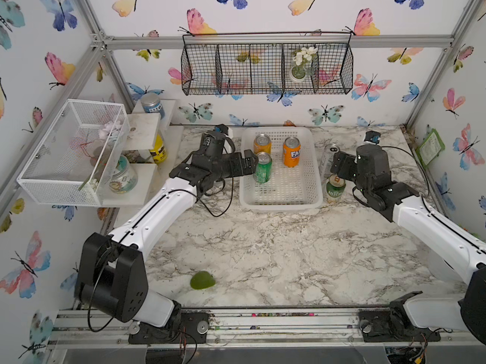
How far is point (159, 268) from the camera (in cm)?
85.4
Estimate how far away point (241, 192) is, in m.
0.907
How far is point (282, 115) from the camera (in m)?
1.213
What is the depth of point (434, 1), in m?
0.872
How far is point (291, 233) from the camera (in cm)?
92.7
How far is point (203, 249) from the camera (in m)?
0.892
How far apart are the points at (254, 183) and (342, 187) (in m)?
0.317
